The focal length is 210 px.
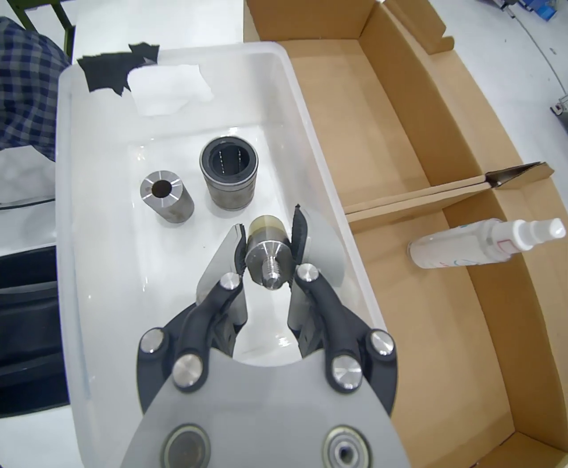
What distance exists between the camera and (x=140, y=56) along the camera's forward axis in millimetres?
173

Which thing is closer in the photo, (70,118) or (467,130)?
(70,118)

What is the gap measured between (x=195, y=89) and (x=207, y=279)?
21.0 centimetres

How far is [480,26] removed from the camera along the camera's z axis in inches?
73.69

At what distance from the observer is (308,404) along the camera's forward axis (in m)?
0.05

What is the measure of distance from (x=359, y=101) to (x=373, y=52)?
0.10 m

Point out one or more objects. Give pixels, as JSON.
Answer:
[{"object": "threaded metal stud", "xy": [266, 257]}, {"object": "clear bin", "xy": [310, 146]}]

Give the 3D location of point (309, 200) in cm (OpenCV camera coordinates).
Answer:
(3.1, -2.3, 20.2)

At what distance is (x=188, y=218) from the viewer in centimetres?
24.2

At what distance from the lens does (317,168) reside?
0.567 feet

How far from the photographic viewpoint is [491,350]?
0.807ft

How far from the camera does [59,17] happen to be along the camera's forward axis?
0.71 meters

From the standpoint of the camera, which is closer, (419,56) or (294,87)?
(294,87)

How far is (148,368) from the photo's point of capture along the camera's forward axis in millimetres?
63

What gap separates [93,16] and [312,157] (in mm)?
450

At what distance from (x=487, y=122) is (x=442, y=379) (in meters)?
0.46

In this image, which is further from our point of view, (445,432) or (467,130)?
(467,130)

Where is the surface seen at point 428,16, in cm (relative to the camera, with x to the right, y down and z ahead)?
(27.4, -37.4, 33.9)
